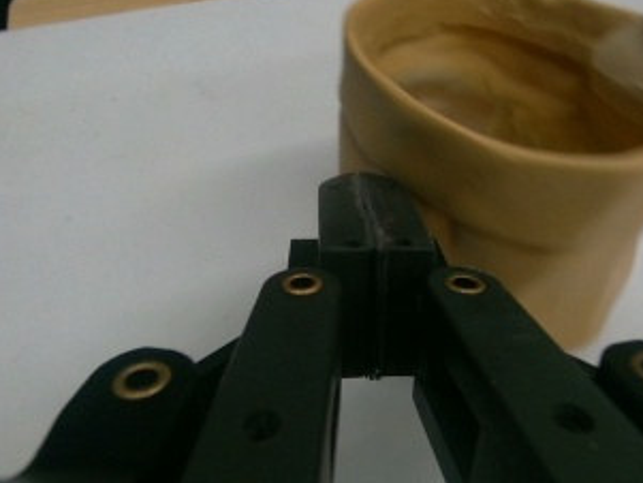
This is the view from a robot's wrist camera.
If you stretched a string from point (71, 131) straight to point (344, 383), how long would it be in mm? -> 156
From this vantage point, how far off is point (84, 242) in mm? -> 163
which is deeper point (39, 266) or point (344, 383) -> point (39, 266)
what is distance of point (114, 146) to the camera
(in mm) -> 192
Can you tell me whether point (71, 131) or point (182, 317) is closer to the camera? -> point (182, 317)
